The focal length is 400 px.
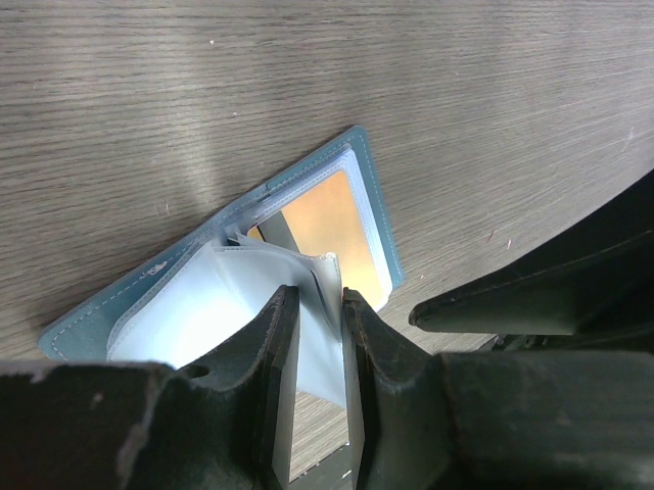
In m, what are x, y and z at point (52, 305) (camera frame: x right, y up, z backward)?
(-0.096, -0.020, -0.138)

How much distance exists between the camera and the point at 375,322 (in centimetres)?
10.5

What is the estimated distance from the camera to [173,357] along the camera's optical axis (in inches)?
6.37

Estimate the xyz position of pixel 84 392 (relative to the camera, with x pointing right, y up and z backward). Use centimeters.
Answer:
(-2.0, -1.2, -3.2)

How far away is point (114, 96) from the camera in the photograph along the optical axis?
5.12 inches

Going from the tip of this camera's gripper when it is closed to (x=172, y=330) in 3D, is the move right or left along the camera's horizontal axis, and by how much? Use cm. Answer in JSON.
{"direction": "left", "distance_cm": 5.8}

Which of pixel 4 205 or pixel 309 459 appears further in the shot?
pixel 309 459

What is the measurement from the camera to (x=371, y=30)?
183mm

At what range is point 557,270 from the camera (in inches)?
5.36

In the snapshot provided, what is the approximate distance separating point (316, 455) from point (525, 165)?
0.262m

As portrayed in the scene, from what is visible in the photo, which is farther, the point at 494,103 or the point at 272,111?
the point at 494,103

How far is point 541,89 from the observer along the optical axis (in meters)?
0.287

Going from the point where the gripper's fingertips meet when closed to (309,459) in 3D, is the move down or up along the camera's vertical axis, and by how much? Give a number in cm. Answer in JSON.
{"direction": "down", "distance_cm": 12.0}

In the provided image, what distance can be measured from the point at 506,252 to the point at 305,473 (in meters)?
0.231

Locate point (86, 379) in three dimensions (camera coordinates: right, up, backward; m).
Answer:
(-0.020, -0.011, -0.033)

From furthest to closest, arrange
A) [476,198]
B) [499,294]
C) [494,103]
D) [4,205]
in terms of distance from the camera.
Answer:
1. [476,198]
2. [494,103]
3. [499,294]
4. [4,205]

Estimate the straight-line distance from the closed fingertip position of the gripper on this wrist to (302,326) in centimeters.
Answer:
1.3

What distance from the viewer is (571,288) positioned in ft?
0.467

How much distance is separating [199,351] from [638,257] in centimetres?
16.4

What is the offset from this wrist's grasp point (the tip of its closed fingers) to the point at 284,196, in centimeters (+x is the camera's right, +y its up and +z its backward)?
(-1.6, 4.0, -2.7)

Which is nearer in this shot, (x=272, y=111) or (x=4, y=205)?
(x=4, y=205)

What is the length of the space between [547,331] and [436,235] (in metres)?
0.109

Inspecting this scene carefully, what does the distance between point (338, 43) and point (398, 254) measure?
12.4cm

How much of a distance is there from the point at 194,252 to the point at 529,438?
0.145 meters

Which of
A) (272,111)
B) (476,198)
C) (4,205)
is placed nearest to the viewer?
(4,205)

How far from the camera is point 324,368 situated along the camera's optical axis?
6.25 inches

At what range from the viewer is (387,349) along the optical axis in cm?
8.5
